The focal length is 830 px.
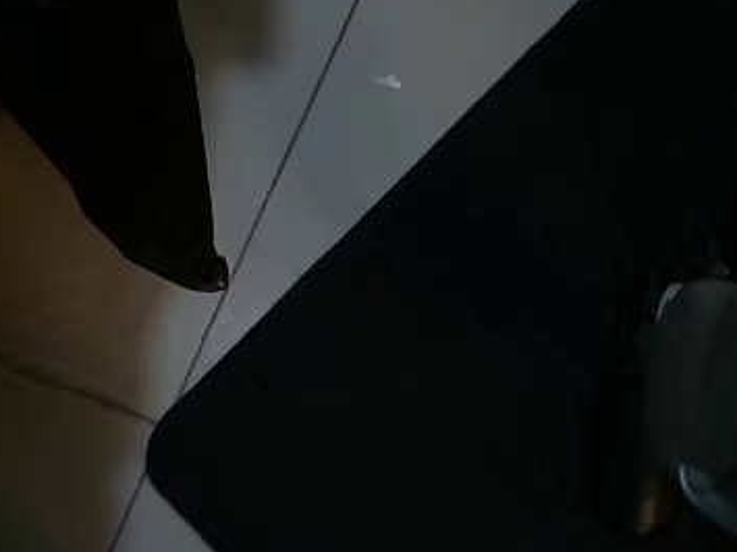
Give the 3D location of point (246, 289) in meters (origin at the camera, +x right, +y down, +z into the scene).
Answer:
(-0.093, 0.012, 0.642)

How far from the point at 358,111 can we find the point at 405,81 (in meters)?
0.04

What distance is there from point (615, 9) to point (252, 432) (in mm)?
435

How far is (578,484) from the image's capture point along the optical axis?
1.860 ft

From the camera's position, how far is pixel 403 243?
0.64 m

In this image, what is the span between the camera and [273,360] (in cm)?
62.2

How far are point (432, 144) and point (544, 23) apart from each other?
5.21 inches

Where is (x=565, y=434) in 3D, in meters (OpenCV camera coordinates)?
(0.142, 0.114, 0.577)

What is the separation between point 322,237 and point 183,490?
0.22m

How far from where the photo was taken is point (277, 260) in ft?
2.11

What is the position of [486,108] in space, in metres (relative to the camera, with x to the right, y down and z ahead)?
(0.093, -0.128, 0.658)

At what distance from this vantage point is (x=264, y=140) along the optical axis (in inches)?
26.39

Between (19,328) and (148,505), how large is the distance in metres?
0.17

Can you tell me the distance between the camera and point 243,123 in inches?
26.61

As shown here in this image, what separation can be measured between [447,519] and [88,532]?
264 millimetres

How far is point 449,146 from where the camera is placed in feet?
2.15

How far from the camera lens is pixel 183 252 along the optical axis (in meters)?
0.10

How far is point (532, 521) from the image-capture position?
564 millimetres
